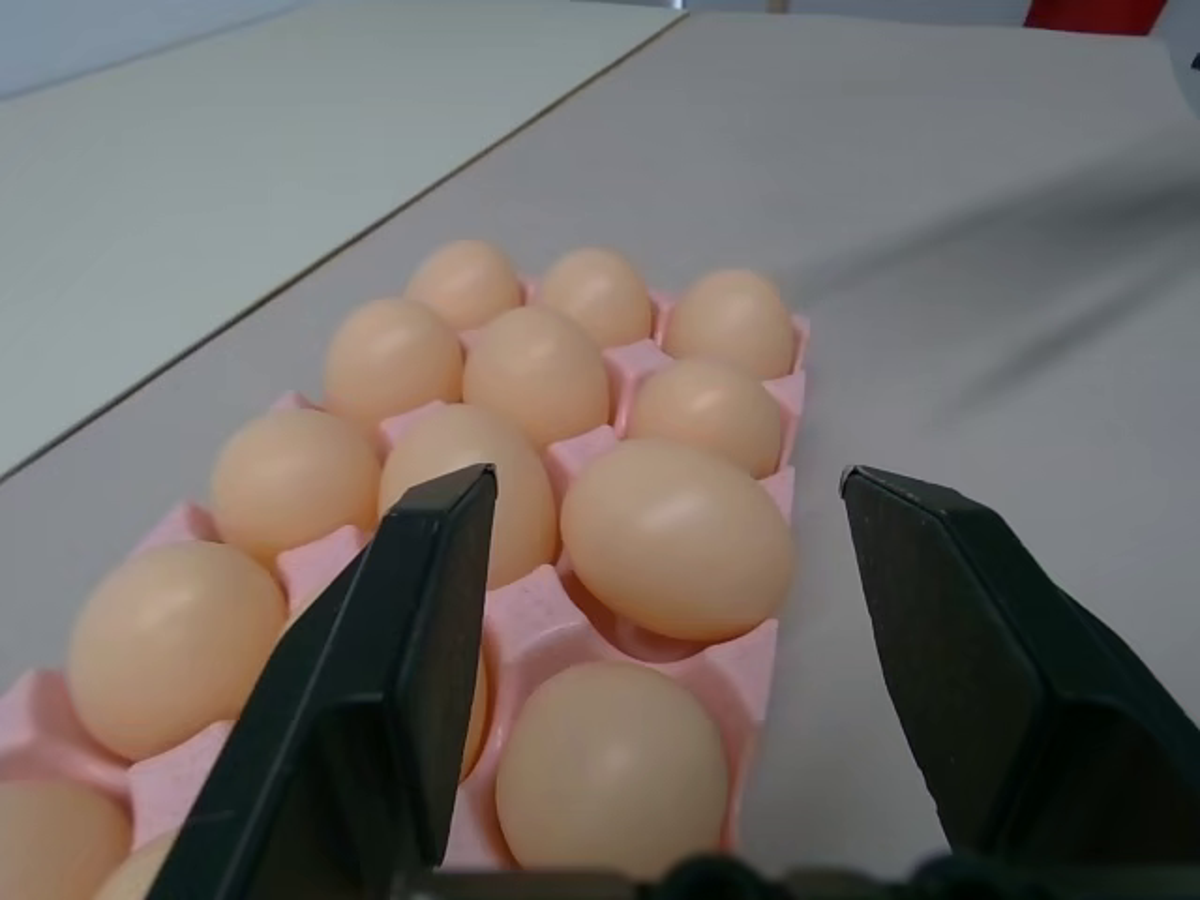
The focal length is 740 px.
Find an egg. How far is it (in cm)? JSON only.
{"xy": [610, 769], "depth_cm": 10.6}
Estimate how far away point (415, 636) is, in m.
0.07
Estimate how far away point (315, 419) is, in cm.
16.9
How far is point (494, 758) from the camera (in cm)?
12.6
